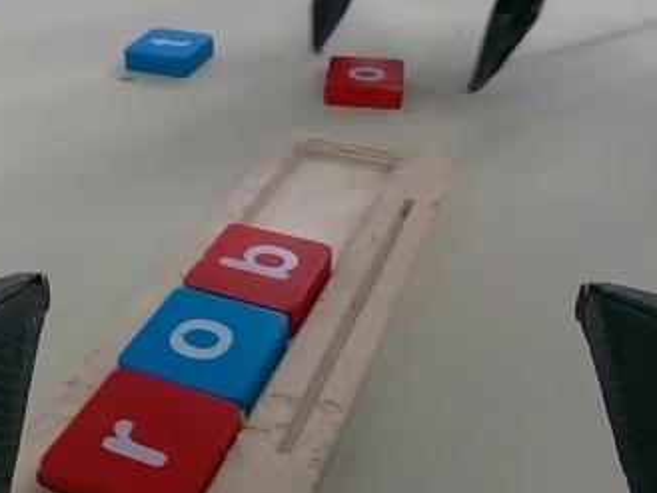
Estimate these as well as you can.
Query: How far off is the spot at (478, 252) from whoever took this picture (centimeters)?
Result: The depth is 25.1 cm.
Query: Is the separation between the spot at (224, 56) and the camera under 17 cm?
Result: No
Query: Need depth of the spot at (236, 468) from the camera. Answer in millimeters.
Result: Looks like 160 mm.
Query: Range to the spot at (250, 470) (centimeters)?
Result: I'd estimate 16.1 cm.
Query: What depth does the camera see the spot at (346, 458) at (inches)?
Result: It's about 7.2 in away.
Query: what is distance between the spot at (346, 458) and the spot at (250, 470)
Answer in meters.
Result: approx 0.029 m
